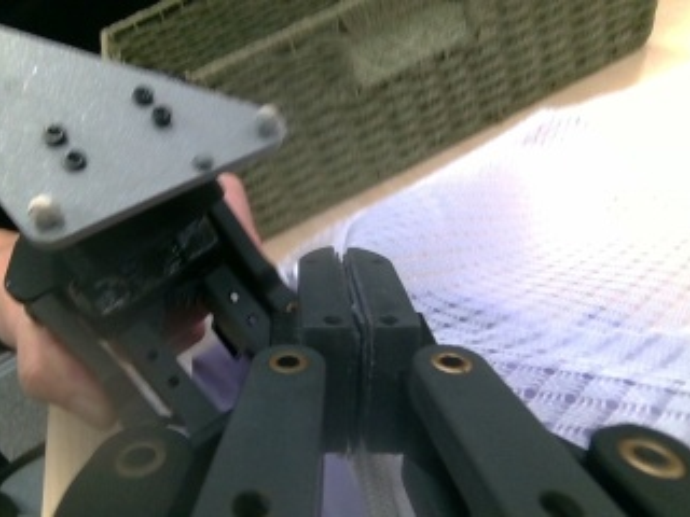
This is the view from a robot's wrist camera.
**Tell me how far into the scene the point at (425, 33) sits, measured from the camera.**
30cm

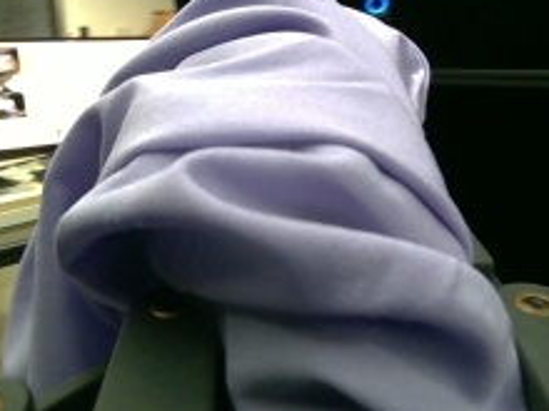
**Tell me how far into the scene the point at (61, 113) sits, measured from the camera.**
181cm

